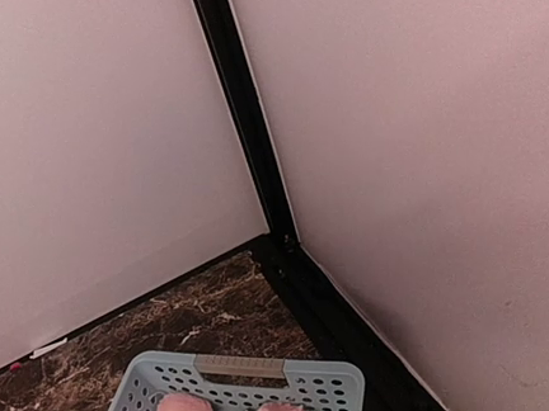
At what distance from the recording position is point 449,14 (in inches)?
7.20

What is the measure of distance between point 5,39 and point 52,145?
132mm

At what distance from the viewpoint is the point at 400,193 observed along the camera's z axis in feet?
1.002

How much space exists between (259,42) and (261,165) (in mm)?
178

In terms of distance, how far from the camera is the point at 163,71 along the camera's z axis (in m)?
0.467

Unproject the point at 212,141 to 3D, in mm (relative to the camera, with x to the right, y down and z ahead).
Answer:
(-76, -80, 534)

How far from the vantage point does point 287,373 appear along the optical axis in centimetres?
32.3

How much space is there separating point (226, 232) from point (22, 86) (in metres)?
0.332

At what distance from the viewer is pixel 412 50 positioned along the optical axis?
0.728 ft

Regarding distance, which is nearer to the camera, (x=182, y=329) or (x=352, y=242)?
(x=352, y=242)

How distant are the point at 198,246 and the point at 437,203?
392 millimetres

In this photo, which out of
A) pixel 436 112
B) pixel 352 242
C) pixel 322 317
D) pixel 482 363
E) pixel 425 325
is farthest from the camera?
pixel 322 317

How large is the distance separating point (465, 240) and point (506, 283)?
39 mm

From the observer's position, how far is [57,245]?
0.498 metres

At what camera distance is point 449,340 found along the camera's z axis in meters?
0.326

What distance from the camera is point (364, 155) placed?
0.332 meters

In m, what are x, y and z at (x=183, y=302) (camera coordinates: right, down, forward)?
(-0.114, 0.121, 0.528)

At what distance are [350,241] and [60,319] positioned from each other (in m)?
0.406

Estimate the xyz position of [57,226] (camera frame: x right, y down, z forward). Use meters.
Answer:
(-0.265, 0.023, 0.488)

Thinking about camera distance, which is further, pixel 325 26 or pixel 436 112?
pixel 325 26

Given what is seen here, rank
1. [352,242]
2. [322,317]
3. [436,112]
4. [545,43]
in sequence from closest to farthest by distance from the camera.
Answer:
1. [545,43]
2. [436,112]
3. [352,242]
4. [322,317]

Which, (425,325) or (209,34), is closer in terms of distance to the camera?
(425,325)

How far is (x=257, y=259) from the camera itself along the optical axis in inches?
22.57
